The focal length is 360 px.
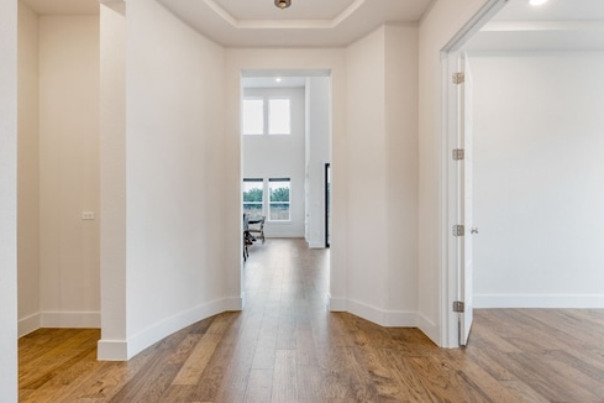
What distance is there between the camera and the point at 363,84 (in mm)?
3631

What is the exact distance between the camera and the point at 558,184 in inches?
157

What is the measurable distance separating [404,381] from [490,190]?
98.9 inches

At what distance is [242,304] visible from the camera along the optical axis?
12.5 ft

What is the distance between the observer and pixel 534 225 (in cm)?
398

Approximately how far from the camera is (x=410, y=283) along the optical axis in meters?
3.39

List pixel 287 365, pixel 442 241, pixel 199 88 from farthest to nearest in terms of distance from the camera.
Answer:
1. pixel 199 88
2. pixel 442 241
3. pixel 287 365

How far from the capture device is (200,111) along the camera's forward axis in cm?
348

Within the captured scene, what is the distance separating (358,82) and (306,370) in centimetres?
272

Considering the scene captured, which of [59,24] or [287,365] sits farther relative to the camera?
[59,24]

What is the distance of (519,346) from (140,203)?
10.3 feet

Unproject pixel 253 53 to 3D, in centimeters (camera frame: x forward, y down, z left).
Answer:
(382, -156, 52)

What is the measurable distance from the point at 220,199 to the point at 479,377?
2669 mm

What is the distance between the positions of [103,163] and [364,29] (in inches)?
103

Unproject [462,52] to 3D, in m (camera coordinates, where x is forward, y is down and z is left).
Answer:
(2.92, -1.16, -1.25)

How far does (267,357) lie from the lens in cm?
257

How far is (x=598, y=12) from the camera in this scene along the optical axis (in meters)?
3.39

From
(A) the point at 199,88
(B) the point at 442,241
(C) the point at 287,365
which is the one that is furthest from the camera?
(A) the point at 199,88

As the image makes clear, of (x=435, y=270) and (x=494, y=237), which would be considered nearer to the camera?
(x=435, y=270)

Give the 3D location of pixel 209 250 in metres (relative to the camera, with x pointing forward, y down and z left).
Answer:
(3.55, 0.49, 0.93)

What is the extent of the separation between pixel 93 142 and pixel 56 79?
0.65 m

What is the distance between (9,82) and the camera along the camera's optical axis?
1438 mm
